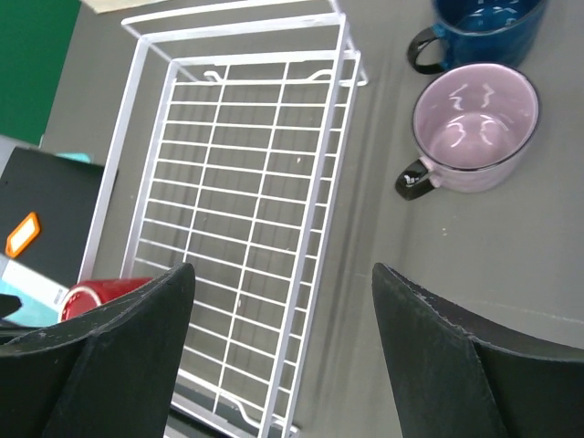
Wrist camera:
<question>Suppose a light puff of air blows the red cup at (89, 294) slightly toward the camera's right. Do the red cup at (89, 294) and the mauve cup at (475, 118) end up closer together or further apart?</question>
<answer>closer together</answer>
<question>On a slide of this picture viewed from its printed side, which way from the red cup at (89, 294) is the mauve cup at (475, 118), left or right?</question>
<answer>right</answer>
<question>To get the dark blue cup at (514, 25) farther from the gripper, should someone slide it left or right in the camera image?</question>
<answer>right</answer>
